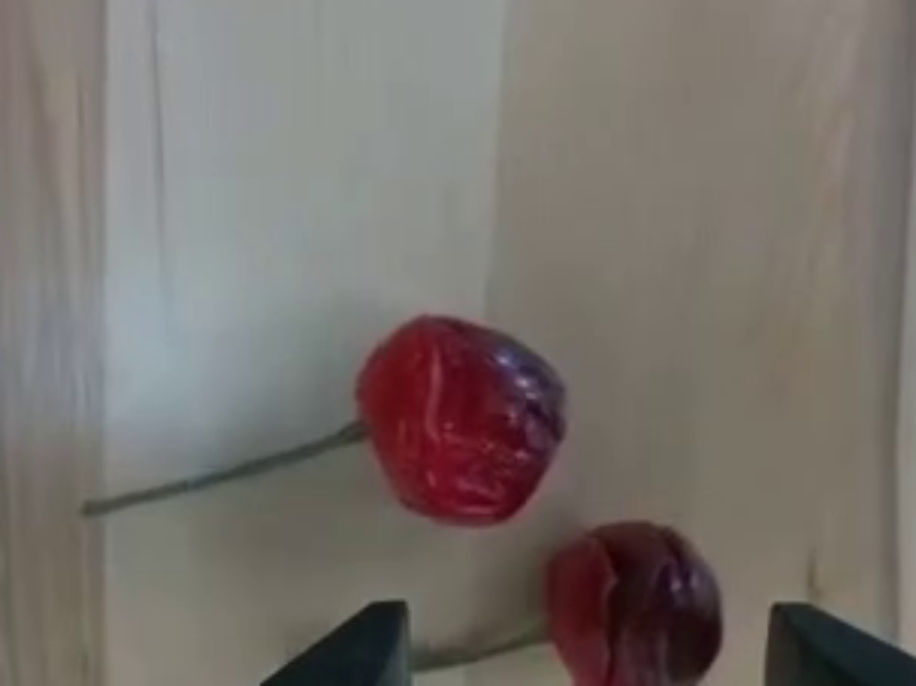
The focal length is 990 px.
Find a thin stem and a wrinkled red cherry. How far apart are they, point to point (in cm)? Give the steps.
Thin stem: pixel (334, 439), depth ~ 11.8 cm
Wrinkled red cherry: pixel (630, 581), depth ~ 11.0 cm
Offset in the image plane ~ 3.8 cm
Depth offset = 11.8 - 11.0 = 0.8 cm
Straight-line distance = sqrt(offset in the image plane**2 + depth offset**2) = sqrt(3.8**2 + 0.8**2) = 3.9 cm
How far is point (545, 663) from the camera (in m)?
0.126
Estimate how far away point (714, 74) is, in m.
0.117
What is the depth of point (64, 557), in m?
0.117
